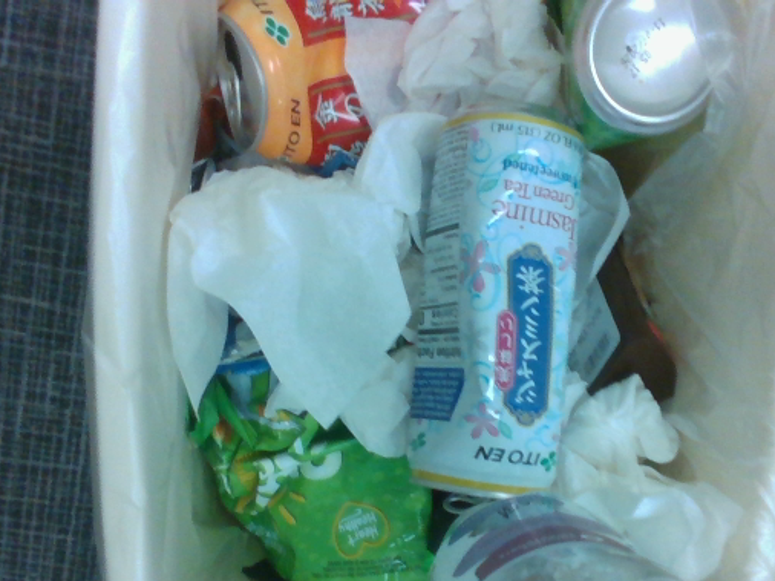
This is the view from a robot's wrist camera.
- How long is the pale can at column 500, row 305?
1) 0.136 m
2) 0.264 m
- 1)
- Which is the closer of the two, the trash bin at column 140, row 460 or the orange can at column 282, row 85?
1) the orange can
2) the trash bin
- 2)
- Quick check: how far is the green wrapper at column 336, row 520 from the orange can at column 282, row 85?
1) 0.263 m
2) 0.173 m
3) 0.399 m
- 2)
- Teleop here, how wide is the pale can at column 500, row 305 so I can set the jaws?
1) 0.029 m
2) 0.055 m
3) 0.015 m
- 2)
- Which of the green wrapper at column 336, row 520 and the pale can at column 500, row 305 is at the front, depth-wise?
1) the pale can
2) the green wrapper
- 1)
